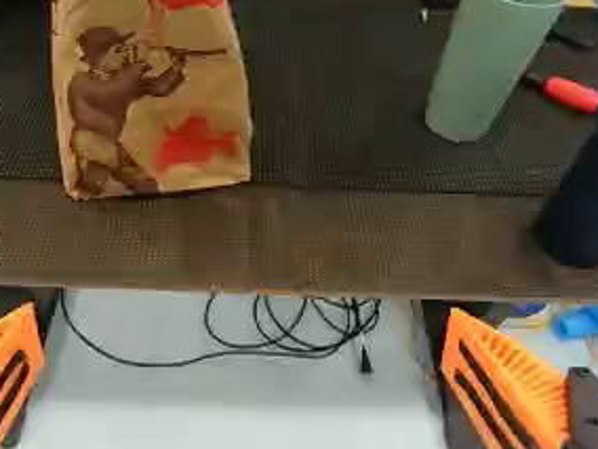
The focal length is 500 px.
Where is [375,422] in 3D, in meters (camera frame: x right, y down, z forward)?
(0.150, 0.394, 1.029)

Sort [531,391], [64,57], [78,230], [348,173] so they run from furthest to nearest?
[348,173]
[78,230]
[64,57]
[531,391]

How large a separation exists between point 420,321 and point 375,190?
72.3 centimetres

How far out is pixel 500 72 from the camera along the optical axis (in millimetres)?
515

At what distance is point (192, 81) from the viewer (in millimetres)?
392

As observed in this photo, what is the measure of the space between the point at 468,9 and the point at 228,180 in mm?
279

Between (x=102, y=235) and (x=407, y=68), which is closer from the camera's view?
(x=102, y=235)

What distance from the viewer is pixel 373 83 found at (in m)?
0.645

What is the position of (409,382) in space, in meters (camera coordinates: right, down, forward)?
(0.228, 0.331, 1.092)

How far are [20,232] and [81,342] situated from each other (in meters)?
0.685

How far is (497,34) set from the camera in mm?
484

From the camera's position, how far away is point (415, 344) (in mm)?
1149

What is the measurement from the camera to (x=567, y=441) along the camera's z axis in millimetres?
126

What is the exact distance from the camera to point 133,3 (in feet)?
1.049

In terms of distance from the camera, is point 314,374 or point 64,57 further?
point 314,374

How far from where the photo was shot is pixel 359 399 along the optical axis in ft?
3.458

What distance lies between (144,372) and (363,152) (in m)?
0.719

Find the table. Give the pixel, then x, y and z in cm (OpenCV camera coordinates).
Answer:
[369, 245], at (6.6, 2.0, 48.8)
